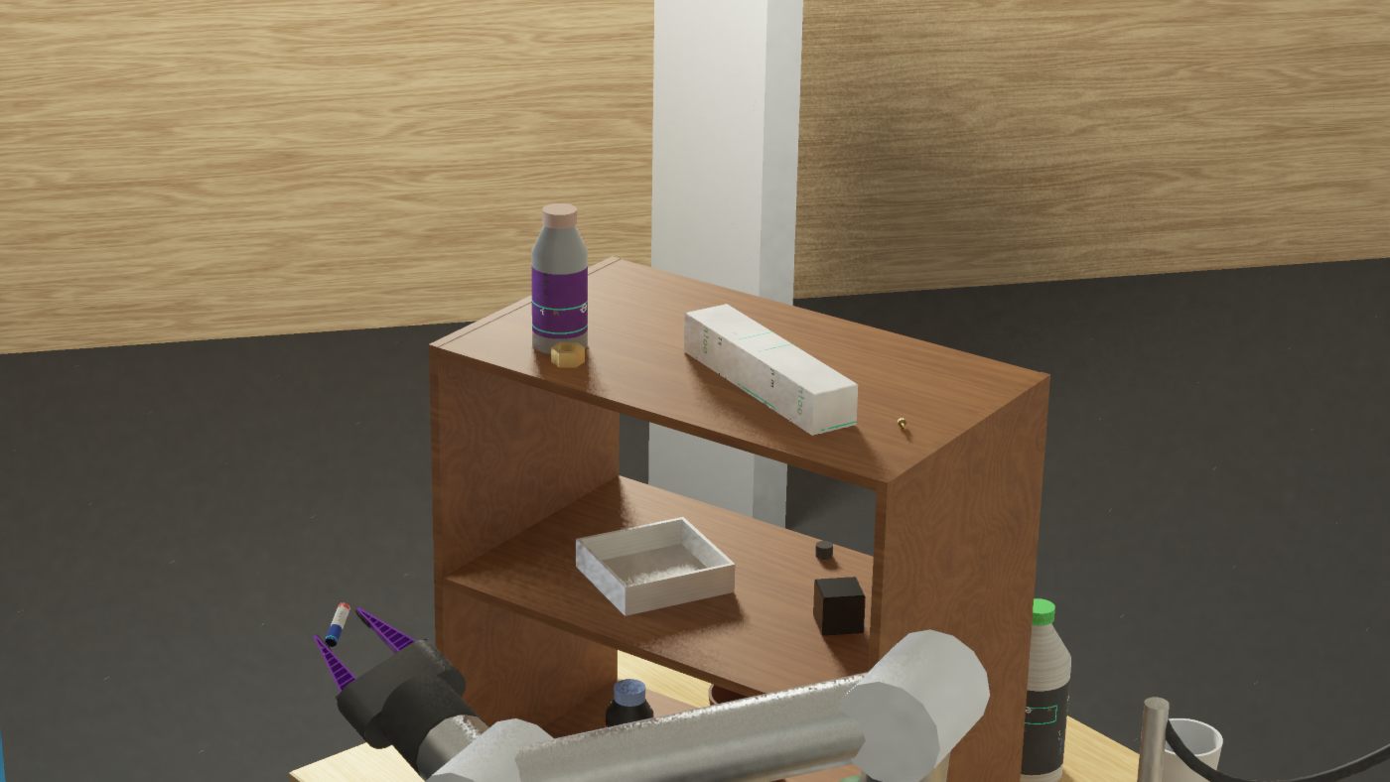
### Which has the larger distance to the camera, the nut seen at (568, 354) or the spot at pixel (589, 664)?
spot at pixel (589, 664)

### Depth of the cube seen at (839, 605) from the viewer? Give it in meters. Just the number.
2.48

### How distant is the box seen at (770, 369) from the nut seen at (568, 354)? Give it in meters. Just the number.
0.19

### Is the spot at pixel (174, 115) set back farther from the camera than the battery seen at (338, 624)? Yes or no?
yes

